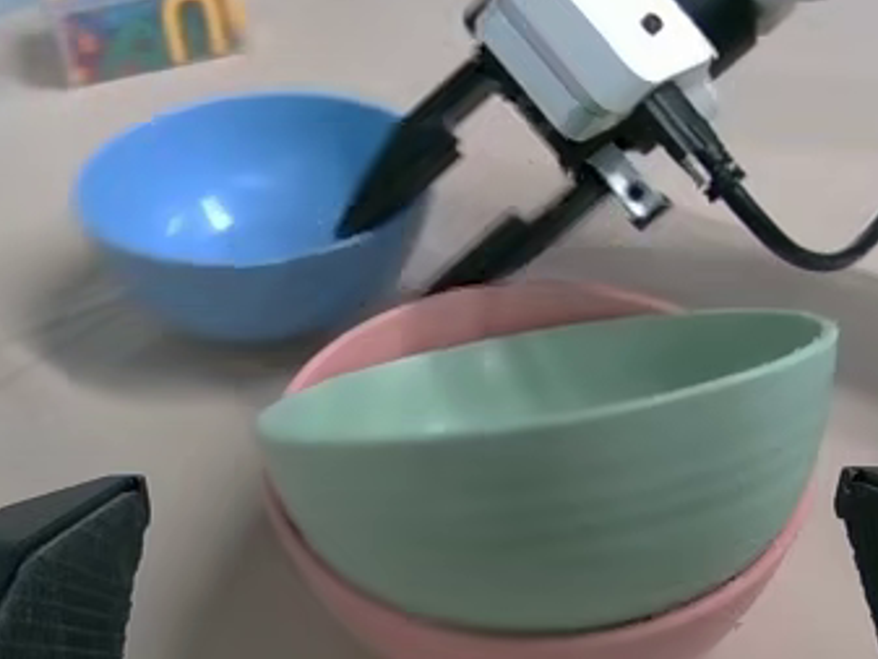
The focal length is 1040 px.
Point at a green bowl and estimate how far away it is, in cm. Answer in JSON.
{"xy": [577, 477], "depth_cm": 18.4}
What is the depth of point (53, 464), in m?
0.355
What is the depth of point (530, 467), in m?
0.183
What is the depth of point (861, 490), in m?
0.101
